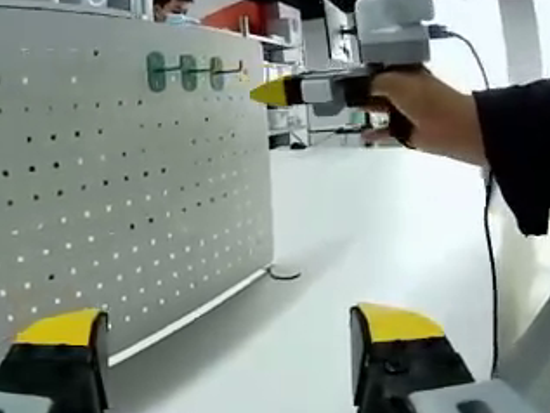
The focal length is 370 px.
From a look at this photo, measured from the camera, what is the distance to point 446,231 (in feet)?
2.294

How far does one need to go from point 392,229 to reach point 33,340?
2.395ft

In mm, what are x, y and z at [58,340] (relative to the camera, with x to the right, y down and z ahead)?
(-57, 40, 85)

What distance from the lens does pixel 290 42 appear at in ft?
14.558

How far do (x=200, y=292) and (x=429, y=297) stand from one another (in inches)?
12.26

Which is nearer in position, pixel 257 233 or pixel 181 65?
pixel 181 65

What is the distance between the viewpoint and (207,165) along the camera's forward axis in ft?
1.490

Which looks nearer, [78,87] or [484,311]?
[78,87]

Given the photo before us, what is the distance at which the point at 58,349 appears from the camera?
3.20 inches

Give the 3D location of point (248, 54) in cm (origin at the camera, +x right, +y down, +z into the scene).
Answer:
(-3.5, -22.0, 50.3)

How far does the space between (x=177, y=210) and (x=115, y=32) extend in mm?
212

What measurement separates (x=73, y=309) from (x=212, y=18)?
170.47 inches

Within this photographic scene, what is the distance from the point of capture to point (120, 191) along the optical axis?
347 millimetres

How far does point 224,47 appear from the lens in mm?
454

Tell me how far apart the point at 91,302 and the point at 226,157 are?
25.6 cm

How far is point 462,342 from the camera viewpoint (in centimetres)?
36.5

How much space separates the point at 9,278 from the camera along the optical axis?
254mm

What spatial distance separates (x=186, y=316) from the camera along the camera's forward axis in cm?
45.7

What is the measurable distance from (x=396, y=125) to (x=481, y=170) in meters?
1.026

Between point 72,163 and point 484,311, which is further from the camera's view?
point 484,311

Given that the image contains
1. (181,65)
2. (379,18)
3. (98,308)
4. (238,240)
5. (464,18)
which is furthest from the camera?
(464,18)

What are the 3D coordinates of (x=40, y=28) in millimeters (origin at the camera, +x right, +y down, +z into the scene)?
(-201, -147, 242)

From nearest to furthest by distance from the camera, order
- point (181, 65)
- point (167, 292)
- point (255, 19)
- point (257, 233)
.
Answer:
point (181, 65) < point (167, 292) < point (257, 233) < point (255, 19)
